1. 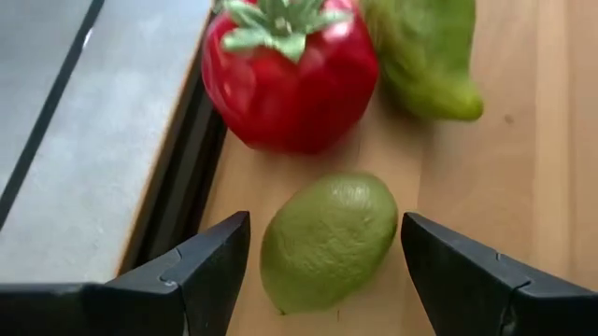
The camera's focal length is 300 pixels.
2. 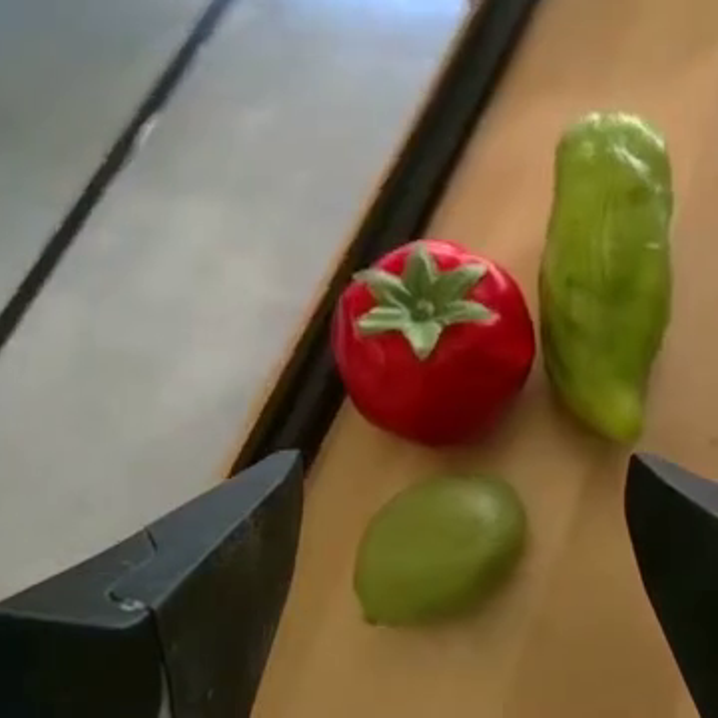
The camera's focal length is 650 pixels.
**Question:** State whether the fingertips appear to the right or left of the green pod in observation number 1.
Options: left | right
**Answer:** left

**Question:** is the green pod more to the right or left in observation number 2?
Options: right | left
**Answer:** right

